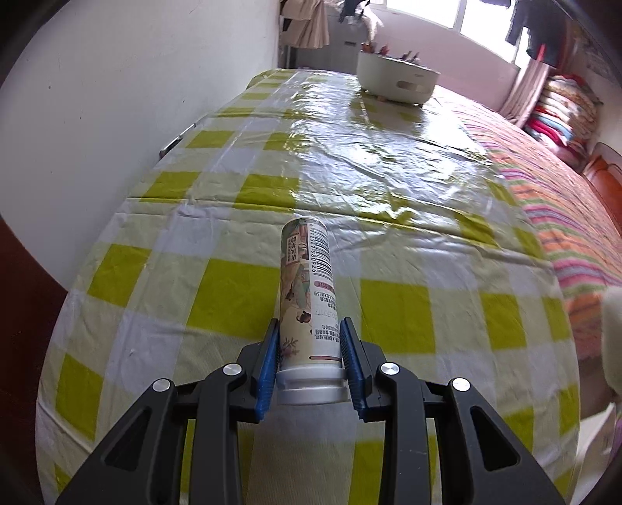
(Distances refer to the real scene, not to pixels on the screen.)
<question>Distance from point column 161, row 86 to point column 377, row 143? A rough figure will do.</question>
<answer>20 in</answer>
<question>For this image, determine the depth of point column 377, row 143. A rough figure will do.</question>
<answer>12 in</answer>
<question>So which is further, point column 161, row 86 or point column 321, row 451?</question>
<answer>Point column 161, row 86</answer>
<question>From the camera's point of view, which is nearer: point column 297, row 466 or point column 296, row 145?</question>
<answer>Point column 297, row 466</answer>
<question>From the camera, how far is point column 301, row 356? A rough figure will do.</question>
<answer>4 in</answer>
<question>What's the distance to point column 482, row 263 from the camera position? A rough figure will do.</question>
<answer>7 in</answer>
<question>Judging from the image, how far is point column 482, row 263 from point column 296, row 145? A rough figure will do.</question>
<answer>10 in</answer>
